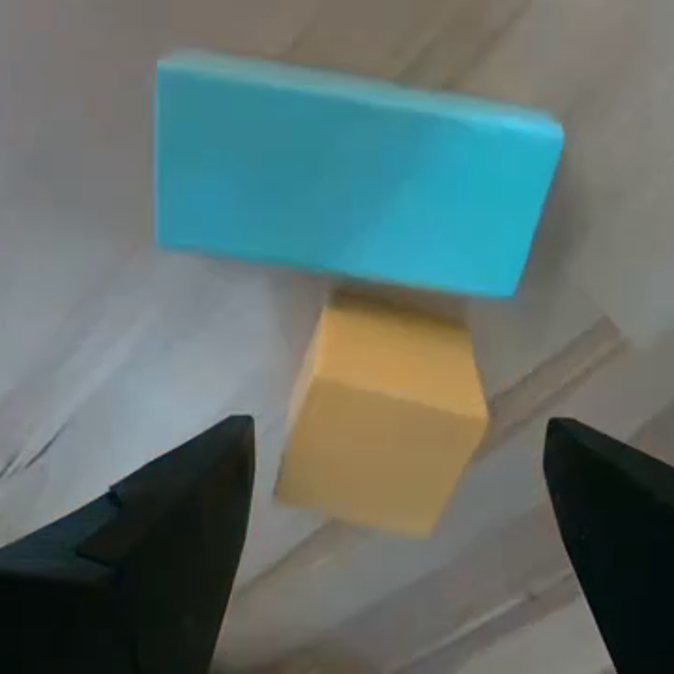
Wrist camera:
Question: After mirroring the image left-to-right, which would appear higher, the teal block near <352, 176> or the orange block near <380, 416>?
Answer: the teal block

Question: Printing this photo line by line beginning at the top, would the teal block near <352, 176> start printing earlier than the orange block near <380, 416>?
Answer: yes

